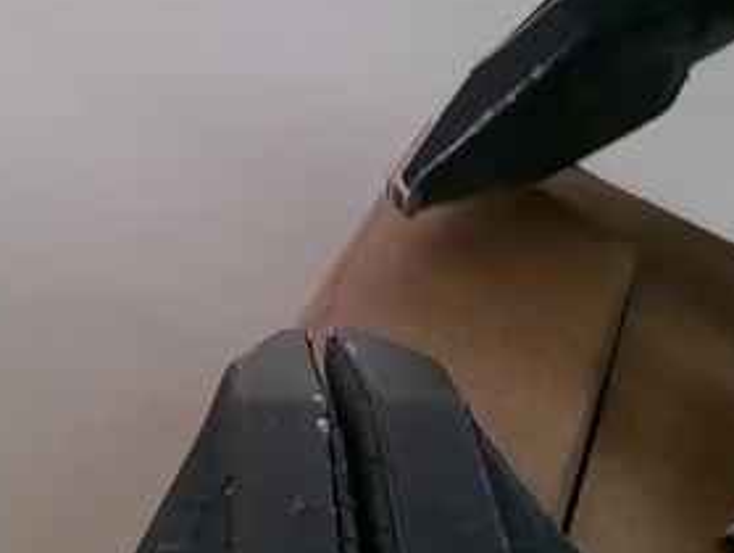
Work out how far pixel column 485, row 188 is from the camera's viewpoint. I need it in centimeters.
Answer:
14.9 centimeters.
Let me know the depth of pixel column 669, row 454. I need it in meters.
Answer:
0.126 meters.
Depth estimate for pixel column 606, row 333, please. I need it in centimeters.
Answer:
13.6 centimeters.
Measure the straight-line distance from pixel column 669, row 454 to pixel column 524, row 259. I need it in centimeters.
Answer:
3.1 centimeters.
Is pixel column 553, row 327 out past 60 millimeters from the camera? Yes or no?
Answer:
Yes.
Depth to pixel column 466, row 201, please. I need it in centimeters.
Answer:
15.2 centimeters.
